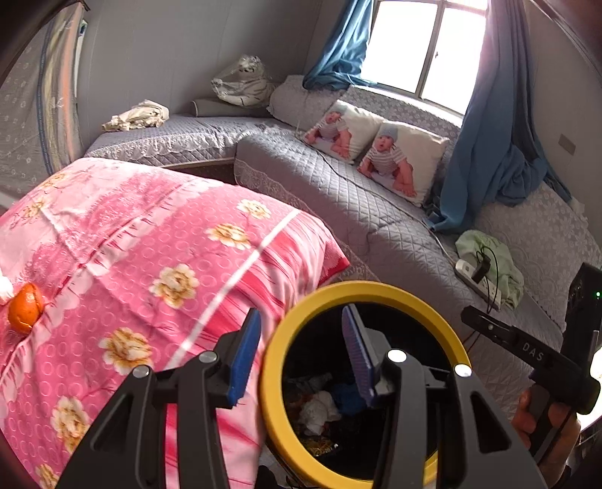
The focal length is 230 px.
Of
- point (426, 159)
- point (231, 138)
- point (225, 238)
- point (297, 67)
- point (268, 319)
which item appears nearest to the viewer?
point (268, 319)

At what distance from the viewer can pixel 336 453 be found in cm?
28.0

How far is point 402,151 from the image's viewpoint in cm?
93.6

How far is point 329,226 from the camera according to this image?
0.761 metres

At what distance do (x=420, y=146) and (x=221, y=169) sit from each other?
3.591 ft

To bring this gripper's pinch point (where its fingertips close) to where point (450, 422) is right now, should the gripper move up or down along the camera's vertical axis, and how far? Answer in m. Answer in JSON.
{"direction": "down", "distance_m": 0.020}

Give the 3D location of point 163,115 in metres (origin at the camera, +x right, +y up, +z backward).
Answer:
(-0.988, 1.003, -1.214)

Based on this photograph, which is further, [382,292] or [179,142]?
[179,142]

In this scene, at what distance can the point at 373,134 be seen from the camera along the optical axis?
110.7 centimetres

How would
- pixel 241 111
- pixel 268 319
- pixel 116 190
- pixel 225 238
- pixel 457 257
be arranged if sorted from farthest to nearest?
pixel 241 111, pixel 457 257, pixel 116 190, pixel 225 238, pixel 268 319

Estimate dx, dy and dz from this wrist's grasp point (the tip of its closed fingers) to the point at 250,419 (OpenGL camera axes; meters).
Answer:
(-0.041, -0.097, -0.019)

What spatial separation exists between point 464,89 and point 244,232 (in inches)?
71.99

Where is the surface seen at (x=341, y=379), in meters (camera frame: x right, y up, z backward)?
(0.073, -0.225, -0.373)

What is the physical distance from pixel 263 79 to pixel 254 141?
1130mm

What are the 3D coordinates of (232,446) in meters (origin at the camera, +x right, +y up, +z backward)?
(-0.050, -0.138, -0.120)

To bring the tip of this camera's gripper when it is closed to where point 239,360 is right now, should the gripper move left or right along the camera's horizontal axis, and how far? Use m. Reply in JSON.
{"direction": "left", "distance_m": 0.023}

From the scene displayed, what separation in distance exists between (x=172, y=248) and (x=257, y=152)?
97.5 cm

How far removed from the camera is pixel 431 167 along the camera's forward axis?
0.893 meters

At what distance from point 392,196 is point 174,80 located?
6.559 ft

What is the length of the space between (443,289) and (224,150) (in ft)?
4.146

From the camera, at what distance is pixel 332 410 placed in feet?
1.039

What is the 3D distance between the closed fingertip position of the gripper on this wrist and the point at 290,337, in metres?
0.110

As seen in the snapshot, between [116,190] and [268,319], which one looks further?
[116,190]

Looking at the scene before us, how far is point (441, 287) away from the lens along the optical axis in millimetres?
530

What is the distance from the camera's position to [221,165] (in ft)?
4.061

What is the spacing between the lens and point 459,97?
41.79 inches
